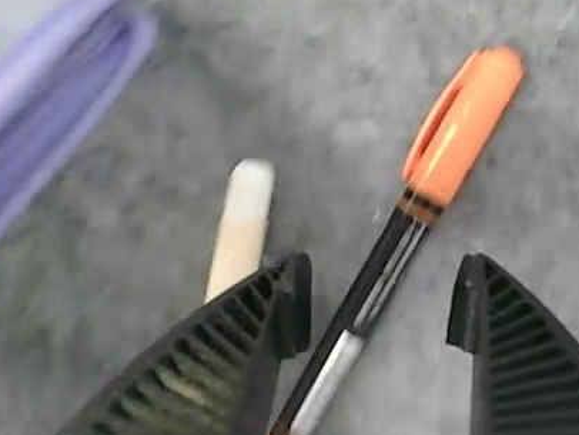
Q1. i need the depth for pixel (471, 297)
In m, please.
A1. 0.119 m

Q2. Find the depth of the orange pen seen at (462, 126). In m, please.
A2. 0.167 m

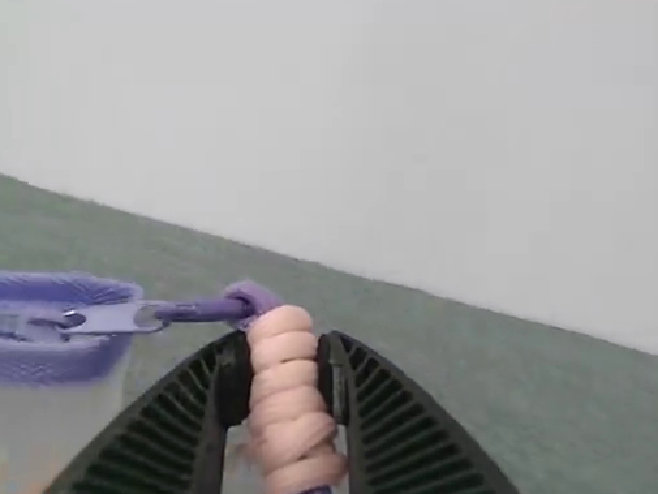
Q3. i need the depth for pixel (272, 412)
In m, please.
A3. 0.114 m

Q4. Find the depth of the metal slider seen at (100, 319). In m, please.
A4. 0.146 m

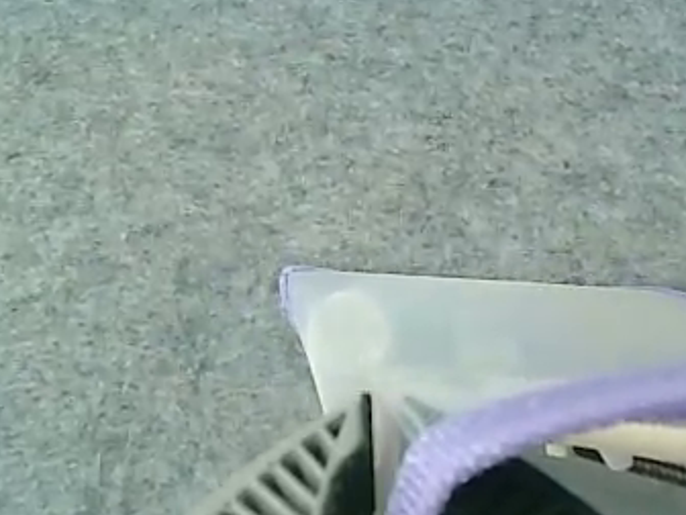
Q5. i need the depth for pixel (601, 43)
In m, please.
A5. 0.374 m

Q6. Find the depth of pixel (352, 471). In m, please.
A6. 0.117 m

